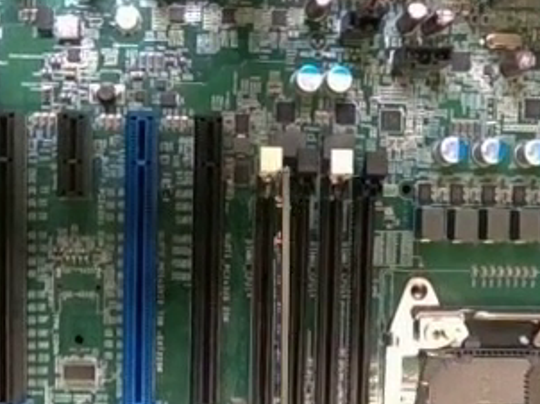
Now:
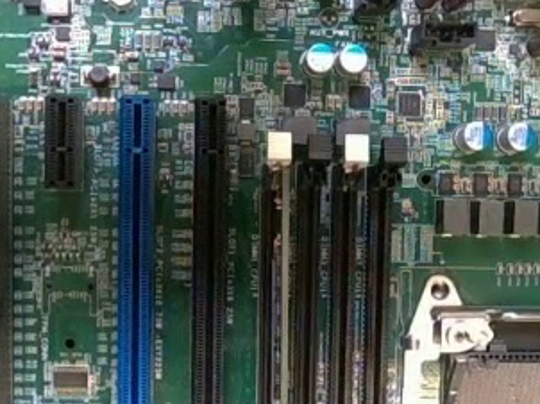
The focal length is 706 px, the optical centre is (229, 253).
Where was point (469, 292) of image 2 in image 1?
[445, 293]
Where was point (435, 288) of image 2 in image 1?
[414, 289]
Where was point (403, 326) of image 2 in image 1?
[384, 324]
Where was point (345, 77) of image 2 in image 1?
[332, 96]
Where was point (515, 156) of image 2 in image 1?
[489, 168]
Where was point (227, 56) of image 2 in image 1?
[225, 75]
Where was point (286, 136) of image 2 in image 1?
[278, 150]
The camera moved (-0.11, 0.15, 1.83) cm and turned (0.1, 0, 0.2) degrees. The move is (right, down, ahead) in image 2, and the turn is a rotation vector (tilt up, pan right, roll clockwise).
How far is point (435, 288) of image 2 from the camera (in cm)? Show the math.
Match in image 1: (414, 289)
Lens distortion: small
Without the rotation = (414, 289) rotated by (-0.1, 0, -0.2) degrees = (414, 290)
Shift in x = 414 − 435 = -21 px
Pixels from centre = 414 − 229 = 185 px
Depth = (focal length × move right − pixels from centre × move ahead) / shift = (706 × (-0.11) − 185 × 1.83) / (-21) = (-77.66 − 338.55) / (-21) = -416.21 / (-21) = 19.8 cm
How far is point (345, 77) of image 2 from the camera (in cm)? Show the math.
Match in image 1: (332, 96)
Lens distortion: small
Without the rotation = (332, 96) rotated by (-0.1, 0, -0.2) degrees = (331, 97)
Shift in y = 97 − 77 = 20 px
Pixels from centre = 97 − 253 = -156 px
Depth = (focal length × move down − pixels from centre × move ahead) / shift = (706 × 0.15 − (-156) × 1.83) / 20 = (105.9 − (-285.48)) / 20 = 391.38 / 20 = 19.6 cm
